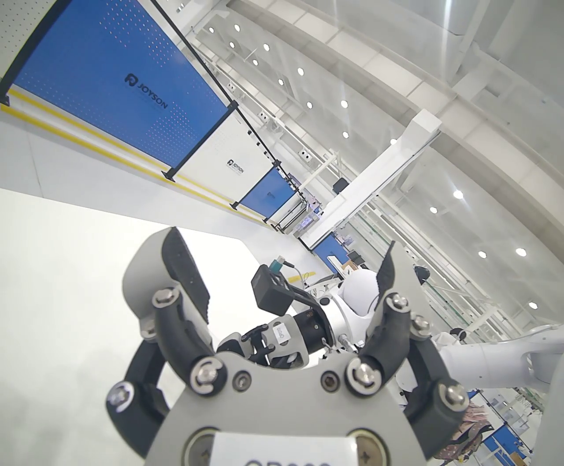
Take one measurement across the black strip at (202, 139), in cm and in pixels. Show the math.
Actual size ≈ 119.7 cm
Edge pixels: (166, 177), (237, 104)
Size in the image = √((237 − 166)² + (177 − 104)²) = 102 px
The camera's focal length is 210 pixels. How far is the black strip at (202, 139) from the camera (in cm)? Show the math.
Depth = focal length × actual size / size in the image = 210 × 119.7 / 102 = 246.4 cm
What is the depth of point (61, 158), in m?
1.36
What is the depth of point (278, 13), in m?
4.78
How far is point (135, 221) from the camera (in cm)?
49.0
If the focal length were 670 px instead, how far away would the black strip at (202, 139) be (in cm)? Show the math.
Depth = focal length × actual size / size in the image = 670 × 119.7 / 102 = 786.3 cm
